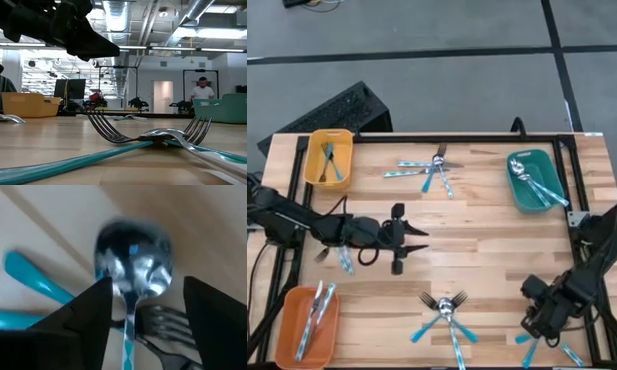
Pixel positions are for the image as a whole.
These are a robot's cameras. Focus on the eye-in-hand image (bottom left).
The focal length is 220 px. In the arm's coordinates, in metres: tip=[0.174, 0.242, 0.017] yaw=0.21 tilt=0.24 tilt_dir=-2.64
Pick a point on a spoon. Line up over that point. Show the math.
Spoon: at (134, 263)
Where the gripper would land: (151, 280)
Offset right in the image ~ -0.009 m
Offset up in the image ~ 0.009 m
Image right, in the arm's axes = (cos(yaw), sin(yaw)) = (cos(0.21), sin(0.21)) = (0.978, 0.208)
Image up, in the arm's axes = (-sin(yaw), cos(yaw)) = (-0.208, 0.978)
Move = offset right * image right + offset up * image up = -0.009 * (0.978, 0.208) + 0.009 * (-0.208, 0.978) = (-0.011, 0.007) m
Goal = tip + move = (0.174, 0.242) + (-0.011, 0.007) = (0.163, 0.249) m
Distance to move = sqrt((-0.011)**2 + 0.007**2) = 0.013 m
Lined up before moving (within 0.02 m)? 0.013 < 0.02, so yes
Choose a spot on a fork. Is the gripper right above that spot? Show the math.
Fork: at (161, 322)
Where the gripper would land: (151, 280)
Offset right in the image ~ 0.006 m
Offset up in the image ~ -0.039 m
Image right, in the arm's axes = (cos(yaw), sin(yaw)) = (cos(0.21), sin(0.21)) = (0.978, 0.208)
Image up, in the arm's axes = (-sin(yaw), cos(yaw)) = (-0.208, 0.978)
Move = offset right * image right + offset up * image up = 0.006 * (0.978, 0.208) + (-0.039) * (-0.208, 0.978) = (0.014, -0.037) m
Goal = tip + move = (0.174, 0.242) + (0.014, -0.037) = (0.188, 0.205) m
Distance to move = sqrt(0.014**2 + (-0.037)**2) = 0.040 m
Lined up (within 0.02 m)? 0.040 >= 0.02, so no
